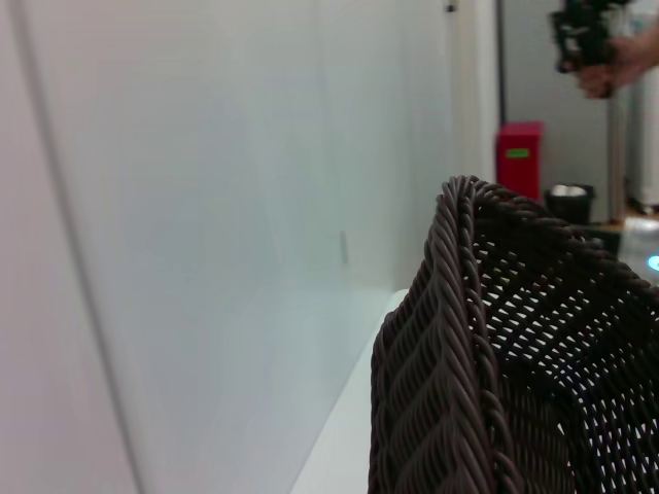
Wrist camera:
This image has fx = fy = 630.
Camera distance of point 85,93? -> 31.8 centimetres.
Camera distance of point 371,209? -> 85.5 centimetres.
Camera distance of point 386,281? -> 94.9 centimetres.
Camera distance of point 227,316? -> 47.0 centimetres.
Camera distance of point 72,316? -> 31.3 centimetres.
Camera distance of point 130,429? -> 35.6 centimetres.
